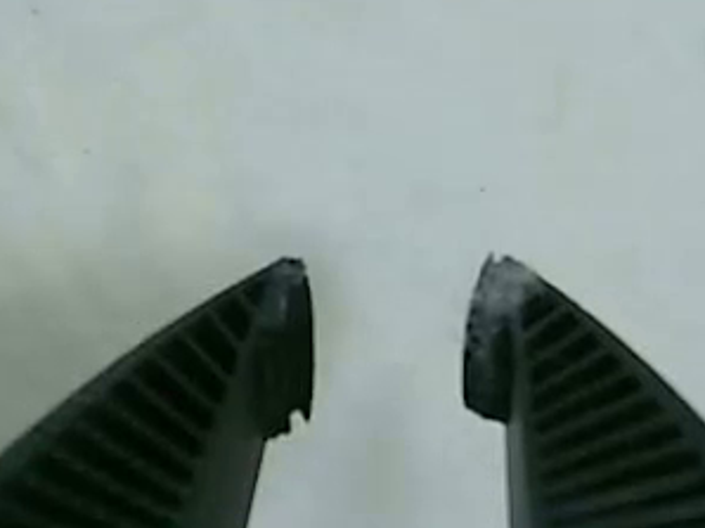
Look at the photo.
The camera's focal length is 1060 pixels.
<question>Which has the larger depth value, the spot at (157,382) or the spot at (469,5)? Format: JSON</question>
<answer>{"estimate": "spot at (469,5)"}</answer>
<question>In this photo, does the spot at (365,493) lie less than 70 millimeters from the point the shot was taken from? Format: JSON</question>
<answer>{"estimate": false}</answer>
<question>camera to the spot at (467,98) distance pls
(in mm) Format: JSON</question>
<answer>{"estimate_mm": 157}</answer>
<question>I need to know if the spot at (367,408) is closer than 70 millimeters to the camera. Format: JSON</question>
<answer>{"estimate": false}</answer>
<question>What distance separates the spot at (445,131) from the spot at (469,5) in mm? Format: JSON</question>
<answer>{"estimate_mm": 19}</answer>
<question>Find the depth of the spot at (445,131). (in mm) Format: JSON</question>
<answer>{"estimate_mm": 156}</answer>
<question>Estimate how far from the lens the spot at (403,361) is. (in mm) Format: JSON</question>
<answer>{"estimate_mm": 154}</answer>
